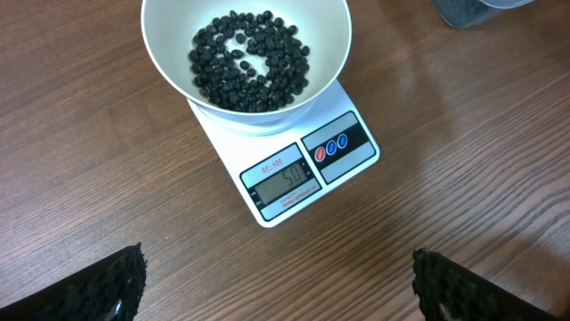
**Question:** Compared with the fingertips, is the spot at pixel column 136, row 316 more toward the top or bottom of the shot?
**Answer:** Bottom

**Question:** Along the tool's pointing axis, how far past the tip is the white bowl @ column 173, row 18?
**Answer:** Approximately 214 mm

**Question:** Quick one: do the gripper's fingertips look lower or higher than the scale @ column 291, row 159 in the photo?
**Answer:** Lower

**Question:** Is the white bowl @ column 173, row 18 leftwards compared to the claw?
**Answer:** Yes

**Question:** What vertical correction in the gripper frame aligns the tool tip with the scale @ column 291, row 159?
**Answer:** 56 mm down

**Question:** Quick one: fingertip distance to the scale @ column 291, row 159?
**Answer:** Approximately 203 mm

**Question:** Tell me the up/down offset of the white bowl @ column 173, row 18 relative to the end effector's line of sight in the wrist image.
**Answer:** 74 mm up

